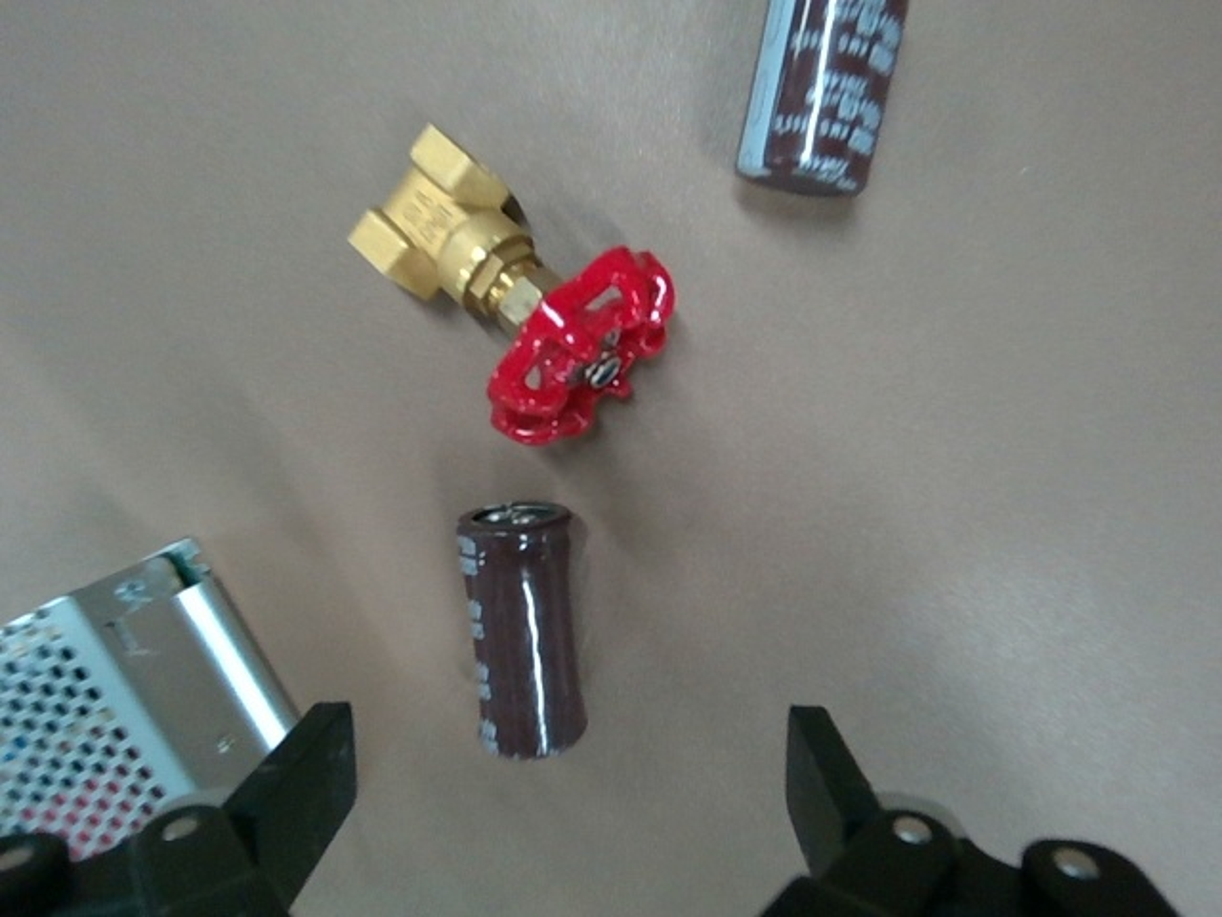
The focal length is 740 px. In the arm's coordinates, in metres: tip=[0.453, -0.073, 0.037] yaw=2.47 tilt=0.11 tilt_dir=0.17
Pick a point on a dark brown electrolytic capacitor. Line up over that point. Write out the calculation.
Dark brown electrolytic capacitor: at (520, 633)
Where the gripper would land: (587, 680)
Offset right in the image ~ -0.014 m
Offset up in the image ~ 0.018 m
Image right, in the arm's axes = (cos(yaw), sin(yaw)) = (cos(2.47), sin(2.47)) = (-0.783, 0.622)
Image up, in the arm's axes = (-sin(yaw), cos(yaw)) = (-0.622, -0.783)
Move = offset right * image right + offset up * image up = -0.014 * (-0.783, 0.622) + 0.018 * (-0.622, -0.783) = (0.000, -0.023) m
Goal = tip + move = (0.453, -0.073) + (0.000, -0.023) = (0.453, -0.096) m
Length of the move = sqrt(0.000**2 + (-0.023)**2) = 0.023 m
Lined up before moving (within 0.02 m)? 0.023 >= 0.02, so no
